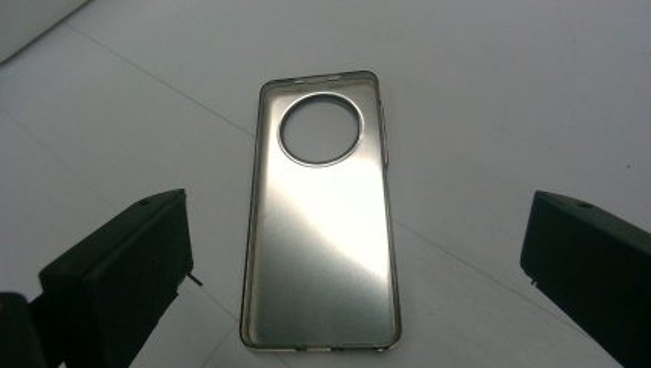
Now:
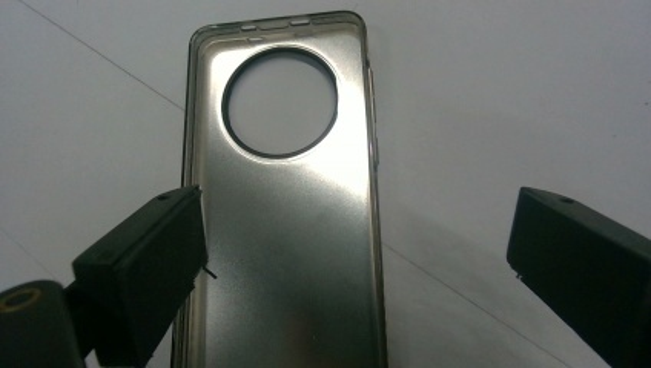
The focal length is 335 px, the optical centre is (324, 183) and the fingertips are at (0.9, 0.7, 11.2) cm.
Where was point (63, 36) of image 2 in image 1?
[169, 89]
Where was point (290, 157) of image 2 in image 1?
[326, 163]
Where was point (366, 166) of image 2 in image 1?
[380, 169]
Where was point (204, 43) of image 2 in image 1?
[269, 92]
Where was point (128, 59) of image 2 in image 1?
[215, 103]
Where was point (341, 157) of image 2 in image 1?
[362, 164]
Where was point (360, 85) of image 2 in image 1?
[374, 116]
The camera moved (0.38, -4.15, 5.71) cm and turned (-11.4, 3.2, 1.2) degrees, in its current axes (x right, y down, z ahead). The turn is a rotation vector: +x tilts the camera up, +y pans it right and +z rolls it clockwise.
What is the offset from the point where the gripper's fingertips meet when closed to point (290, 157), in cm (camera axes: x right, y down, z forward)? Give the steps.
Same point in image 1: (326, 163)
Lens distortion: small
With the camera's turn undone = (326, 163) rotated by (11.4, -3.2, -1.2) degrees = (306, 94)
Shift in y = 94 - 157 = -63 px
Pixels from centre = 94 - 183 = -89 px
Depth = (focal length * move down - pixels from centre * move ahead) / shift = (335 * (-4.15) - (-89) * 5.71) / (-63) = (-1390.25 - (-508.19)) / (-63) = -882.06 / (-63) = 14.0 cm
Right of the camera = (x - centre x) * depth / focal length = (290 - 324) * 14.0 / 335 = -1.4 cm
Down from the camera = (y - centre y) * depth / focal length = (157 - 183) * 14.0 / 335 = -1.1 cm
From the fingertips = (right, down, depth) - fingertips = (-1.4, -1.1, 14.0) - (0.9, 0.7, 11.2) = (-2.3, -1.8, 2.8) cm
Would closing now pinch that exact spot? no
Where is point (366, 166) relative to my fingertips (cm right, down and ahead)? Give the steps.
Same point in image 1: (380, 169)
Lens distortion: small
With the camera's turn undone = (380, 169) rotated by (11.4, -3.2, -1.2) degrees = (361, 100)
Shift in y = 100 - 166 = -66 px
Pixels from centre = 100 - 183 = -83 px
Depth = (focal length * move down - pixels from centre * move ahead) / shift = (335 * (-4.15) - (-83) * 5.71) / (-66) = (-1390.25 - (-473.93)) / (-66) = -916.32 / (-66) = 13.9 cm
Right of the camera = (x - centre x) * depth / focal length = (366 - 324) * 13.9 / 335 = 1.7 cm
Down from the camera = (y - centre y) * depth / focal length = (166 - 183) * 13.9 / 335 = -0.7 cm
From the fingertips = (right, down, depth) - fingertips = (1.7, -0.7, 13.9) - (0.9, 0.7, 11.2) = (0.8, -1.4, 2.7) cm
Would closing now pinch that exact spot? no
